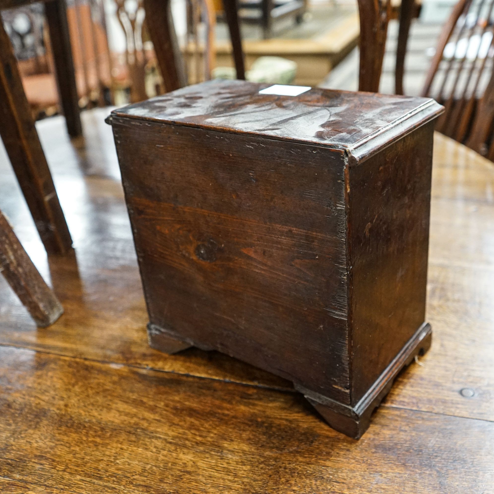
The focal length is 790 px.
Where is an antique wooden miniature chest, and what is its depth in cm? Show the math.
Pixel: (284, 232)
Edges: (166, 95), (403, 365)
Span in pixels = √((403 - 166)² + (365 - 95)²) = 359 px
Physical span ≈ 36.0 cm
Distance from the camera = focal length × physical span / span in pixels = 790 × 36.0 / 359 = 79.2 cm
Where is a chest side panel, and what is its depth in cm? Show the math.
Pixel: (242, 245)
Edges: (122, 118), (349, 394)
Span in pixels = √((349 - 122)² + (394 - 118)²) = 357 px
Physical span ≈ 36.0 cm
Distance from the camera = focal length × physical span / span in pixels = 790 × 36.0 / 357 = 79.7 cm
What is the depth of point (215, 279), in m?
0.839
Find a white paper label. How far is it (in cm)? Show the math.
Pixel: (285, 90)
Edges: (259, 91), (309, 89)
Span in pixels = √((309 - 259)² + (91 - 89)²) = 50 px
Physical span ≈ 5.5 cm
Distance from the camera = focal length × physical span / span in pixels = 790 × 5.5 / 50 = 86.9 cm
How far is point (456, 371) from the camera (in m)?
0.890
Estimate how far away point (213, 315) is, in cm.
86.8
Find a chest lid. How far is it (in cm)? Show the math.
Pixel: (290, 113)
Edges: (114, 111), (437, 115)
Span in pixels = √((437 - 114)² + (115 - 111)²) = 323 px
Physical span ≈ 31.9 cm
Distance from the camera = focal length × physical span / span in pixels = 790 × 31.9 / 323 = 78.0 cm
